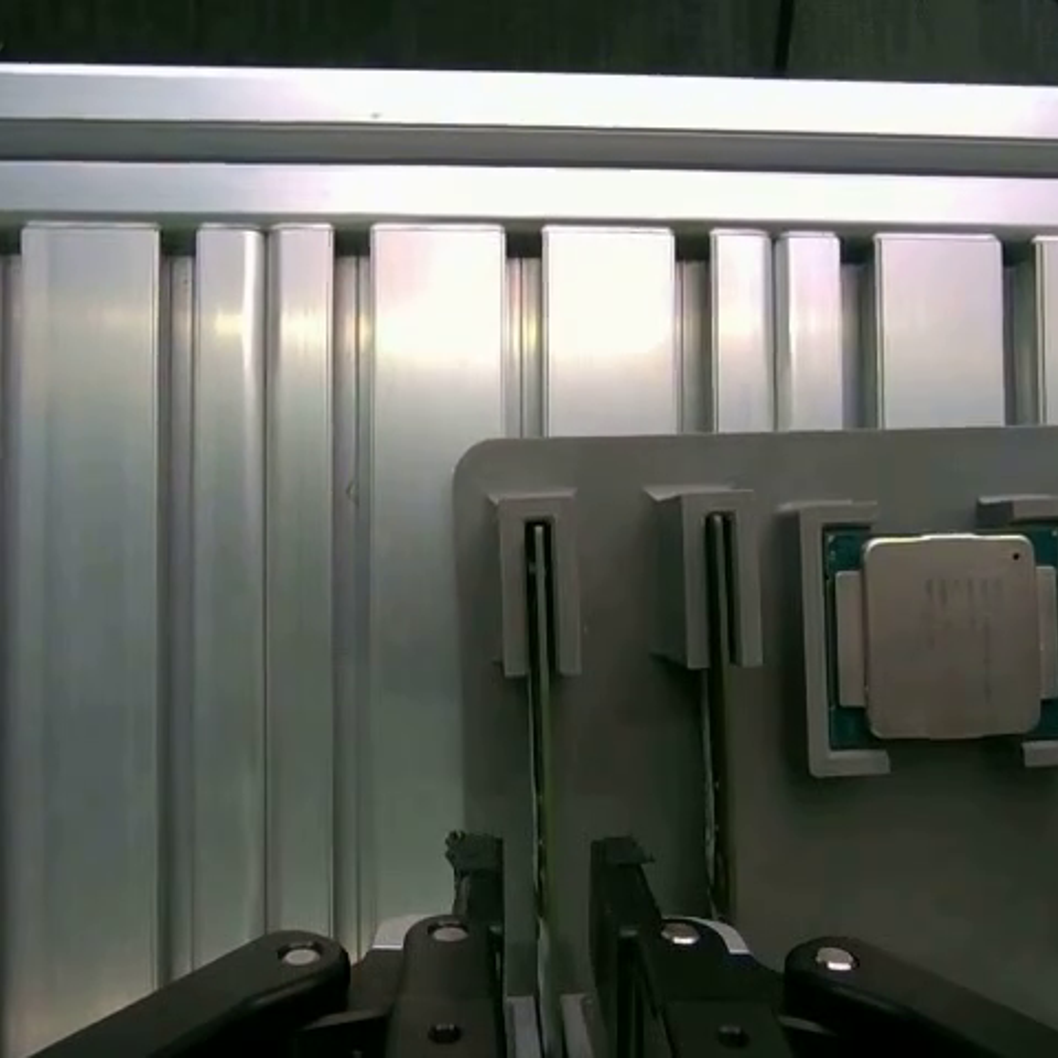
A gripper closing on the square silver processor chip @ 951,600 needs an opening of about 3.8 cm.
The z-distance from the camera to the square silver processor chip @ 951,600 is 18.2 cm.
